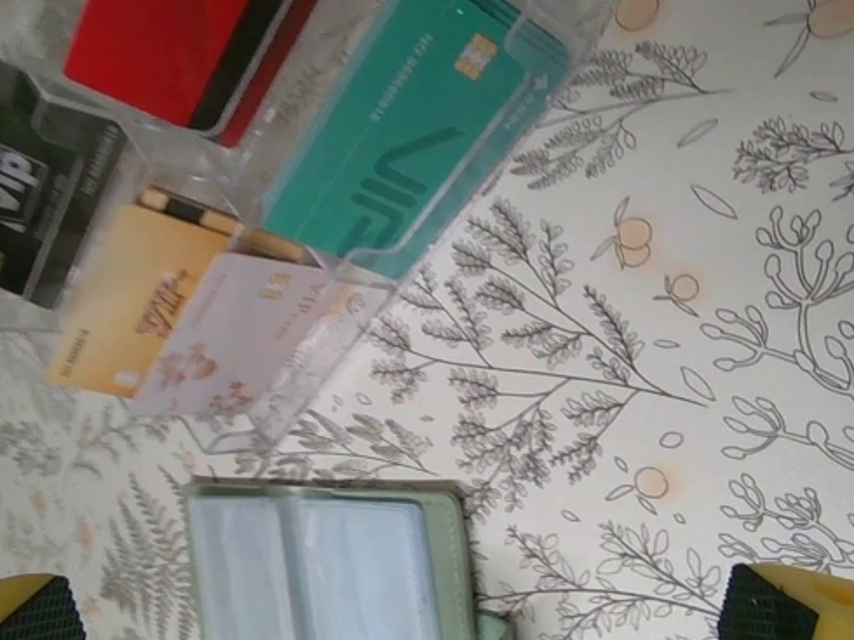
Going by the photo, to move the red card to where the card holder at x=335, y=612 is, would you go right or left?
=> right
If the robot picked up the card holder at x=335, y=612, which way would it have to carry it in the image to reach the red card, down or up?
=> up
